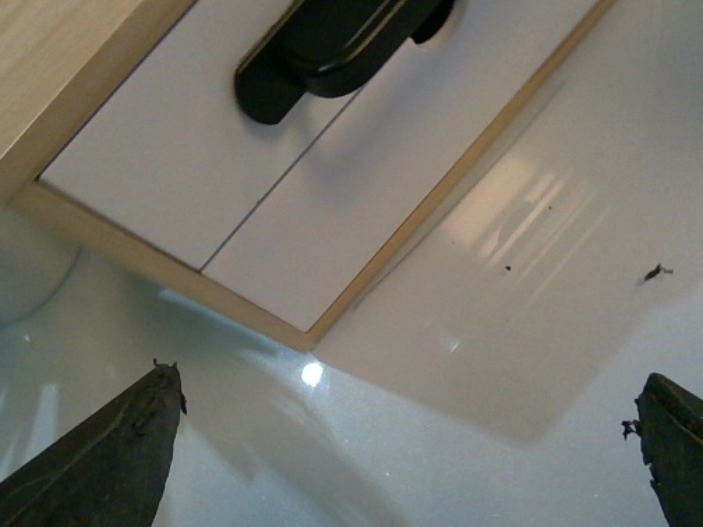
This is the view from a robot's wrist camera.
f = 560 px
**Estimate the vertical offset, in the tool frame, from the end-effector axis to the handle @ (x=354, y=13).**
up by 5.0 centimeters

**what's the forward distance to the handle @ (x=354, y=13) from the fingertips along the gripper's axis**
13.9 centimeters

